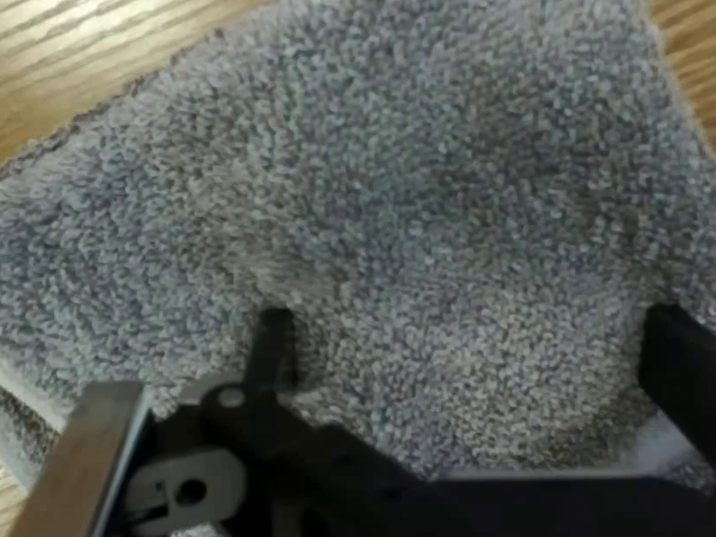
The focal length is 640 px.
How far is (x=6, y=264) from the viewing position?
15.8 cm

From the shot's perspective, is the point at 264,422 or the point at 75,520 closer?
the point at 75,520

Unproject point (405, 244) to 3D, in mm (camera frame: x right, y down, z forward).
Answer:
(12, -6, 158)

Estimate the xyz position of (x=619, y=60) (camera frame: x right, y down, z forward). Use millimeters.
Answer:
(61, -48, 147)

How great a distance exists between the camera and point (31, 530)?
84mm

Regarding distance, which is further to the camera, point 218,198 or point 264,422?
point 218,198

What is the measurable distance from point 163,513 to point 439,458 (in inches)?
3.16

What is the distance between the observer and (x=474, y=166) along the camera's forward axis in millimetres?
153

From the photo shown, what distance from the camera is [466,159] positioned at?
0.152 m

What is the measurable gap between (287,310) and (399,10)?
0.245 feet

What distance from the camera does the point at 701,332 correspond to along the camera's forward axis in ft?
0.465

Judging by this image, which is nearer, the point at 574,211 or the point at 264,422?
the point at 264,422

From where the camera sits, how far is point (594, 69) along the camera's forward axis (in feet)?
0.481

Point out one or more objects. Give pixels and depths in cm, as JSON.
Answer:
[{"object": "towel", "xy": [430, 164], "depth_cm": 15.3}]

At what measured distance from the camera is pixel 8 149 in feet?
0.560

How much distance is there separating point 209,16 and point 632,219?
117 mm

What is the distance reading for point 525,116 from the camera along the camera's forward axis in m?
0.149

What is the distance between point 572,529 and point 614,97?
0.337 feet
